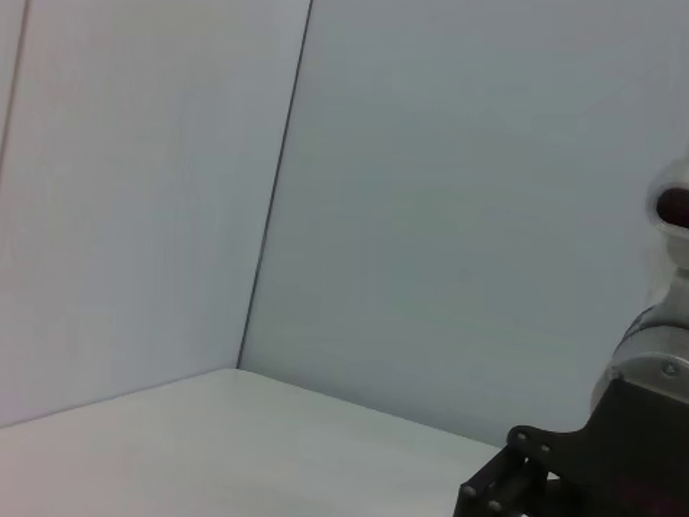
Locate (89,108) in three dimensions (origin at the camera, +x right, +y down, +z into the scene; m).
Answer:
(-0.174, -0.102, 0.620)

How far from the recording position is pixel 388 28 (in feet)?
2.875

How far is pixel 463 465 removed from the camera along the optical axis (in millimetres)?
768

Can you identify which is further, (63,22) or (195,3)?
(195,3)

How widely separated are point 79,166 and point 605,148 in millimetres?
467

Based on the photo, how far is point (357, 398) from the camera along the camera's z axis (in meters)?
0.897

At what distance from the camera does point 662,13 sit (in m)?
0.797

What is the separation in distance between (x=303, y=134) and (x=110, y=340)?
31.0cm

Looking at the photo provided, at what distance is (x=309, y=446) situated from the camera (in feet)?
2.390

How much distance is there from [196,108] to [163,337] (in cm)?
20.2

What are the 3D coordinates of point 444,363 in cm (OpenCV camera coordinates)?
(9.9, 10.5, 87.1)

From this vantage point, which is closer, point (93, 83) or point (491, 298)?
point (93, 83)

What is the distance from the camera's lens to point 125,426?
26.80 inches

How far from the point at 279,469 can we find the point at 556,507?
32.4cm

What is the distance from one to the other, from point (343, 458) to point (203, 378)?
8.07 inches

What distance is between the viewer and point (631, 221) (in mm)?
813

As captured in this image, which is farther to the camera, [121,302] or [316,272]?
[316,272]

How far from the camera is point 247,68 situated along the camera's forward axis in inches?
31.72

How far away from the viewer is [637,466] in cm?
35.1

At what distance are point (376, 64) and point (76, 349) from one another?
40.6cm

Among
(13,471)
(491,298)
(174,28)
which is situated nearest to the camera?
(13,471)

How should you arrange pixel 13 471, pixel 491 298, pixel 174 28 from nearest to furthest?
pixel 13 471, pixel 174 28, pixel 491 298

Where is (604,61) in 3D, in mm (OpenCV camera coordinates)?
(238, -180, 814)
